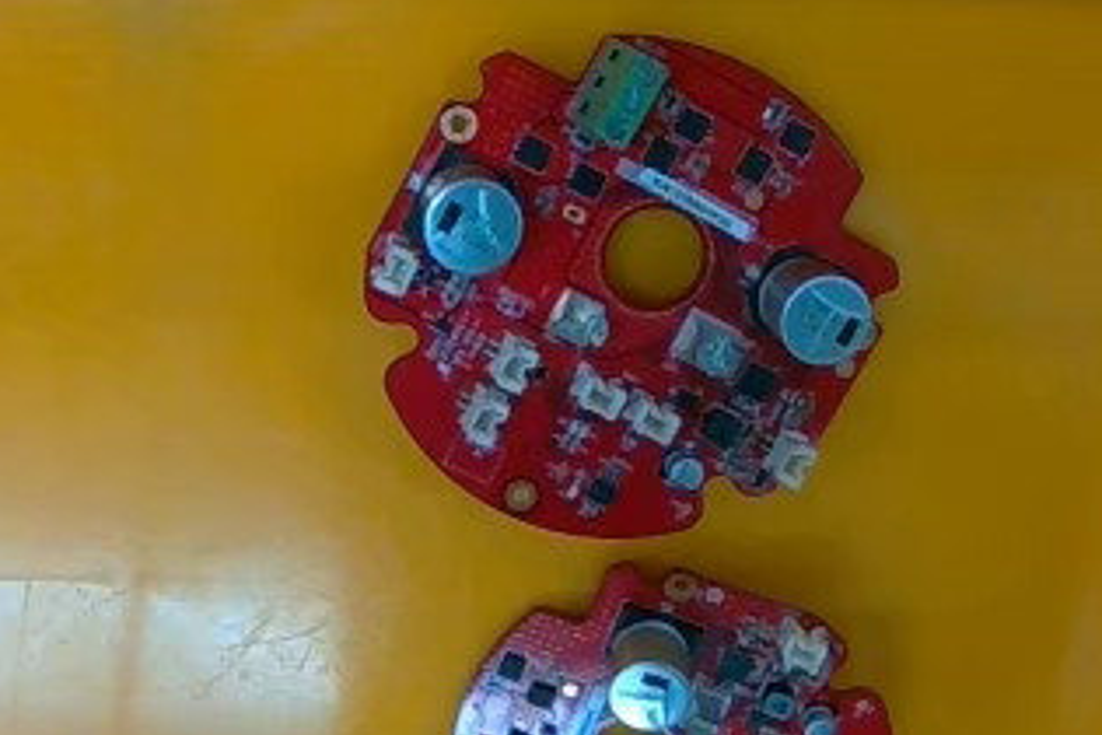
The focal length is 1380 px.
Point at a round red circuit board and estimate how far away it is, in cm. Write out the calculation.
Position in the image: (523, 365)
Edge pixels: (509, 513), (739, 65)
Apparent size = sqrt((739 - 509)^2 + (513 - 65)^2) = 504 px
True size: about 9.1 cm
Depth = focal length * true size / apparent size = 1380 * 9.1 / 504 = 24.9 cm
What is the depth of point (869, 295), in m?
0.252
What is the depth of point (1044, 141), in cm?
24.8
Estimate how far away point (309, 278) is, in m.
0.250
